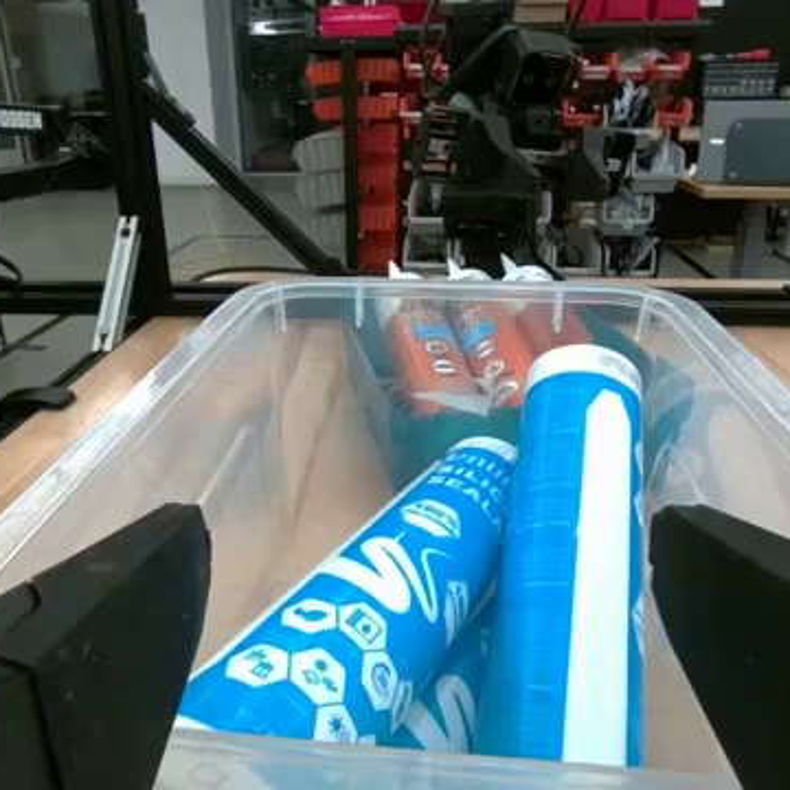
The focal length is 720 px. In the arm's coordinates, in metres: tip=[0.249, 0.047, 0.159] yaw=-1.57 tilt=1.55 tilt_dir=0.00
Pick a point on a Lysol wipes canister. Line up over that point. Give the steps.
Lysol wipes canister: pixel (321, 672)
Spot straight below the gripper: below the image
Offset right in the image ≈ -0.021 m
Offset up in the image ≈ 0.033 m
Image right, in the arm's axes = (cos(yaw), sin(yaw)) = (cos(-1.57), sin(-1.57)) = (0.001, -1.000)
Image up, in the arm's axes = (-sin(yaw), cos(yaw)) = (1.000, 0.001)
Move = offset right × image right + offset up × image up = -0.021 × (0.001, -1.000) + 0.033 × (1.000, 0.001) = (0.033, 0.021) m
Target = tip + move = (0.249, 0.047) + (0.033, 0.021) = (0.282, 0.068) m
Length of the move = √(0.033² + 0.021²) = 0.039 m
Lined up already (within 0.02 m)? 0.039 ≥ 0.02, so no
